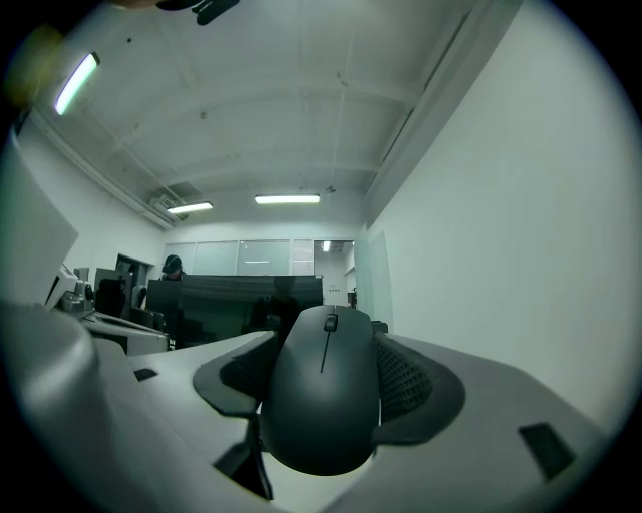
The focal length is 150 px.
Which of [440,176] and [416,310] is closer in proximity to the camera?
[440,176]

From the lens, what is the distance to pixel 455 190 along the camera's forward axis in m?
1.094

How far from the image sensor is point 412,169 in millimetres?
2127

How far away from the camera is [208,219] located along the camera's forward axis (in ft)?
11.720

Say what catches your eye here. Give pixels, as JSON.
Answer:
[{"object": "dark grey mouse", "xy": [323, 392]}]

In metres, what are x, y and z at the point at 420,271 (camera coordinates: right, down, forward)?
(1.190, 0.174, 1.654)

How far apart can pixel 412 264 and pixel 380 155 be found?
2.624 metres

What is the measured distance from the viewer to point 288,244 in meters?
3.583

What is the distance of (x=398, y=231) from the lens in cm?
214.2

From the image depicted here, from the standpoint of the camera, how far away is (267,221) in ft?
12.075

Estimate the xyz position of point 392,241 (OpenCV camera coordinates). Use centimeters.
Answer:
(113.1, -23.9, 232.0)

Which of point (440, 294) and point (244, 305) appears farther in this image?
point (440, 294)

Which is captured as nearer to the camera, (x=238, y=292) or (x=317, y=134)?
(x=238, y=292)

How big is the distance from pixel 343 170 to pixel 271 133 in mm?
1854

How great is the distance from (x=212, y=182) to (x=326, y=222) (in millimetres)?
3264

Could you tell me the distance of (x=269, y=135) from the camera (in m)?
2.357

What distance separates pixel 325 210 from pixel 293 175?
1.207m

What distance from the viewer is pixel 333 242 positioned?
3873 mm
